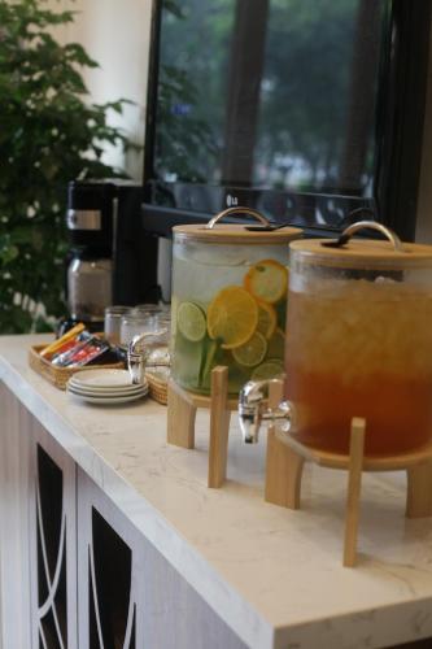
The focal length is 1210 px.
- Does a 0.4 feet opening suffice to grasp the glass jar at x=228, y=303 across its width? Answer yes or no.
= no
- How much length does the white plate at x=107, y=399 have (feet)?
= 0.4
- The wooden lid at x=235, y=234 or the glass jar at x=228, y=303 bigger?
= glass jar
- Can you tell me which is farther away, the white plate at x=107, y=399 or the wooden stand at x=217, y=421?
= white plate
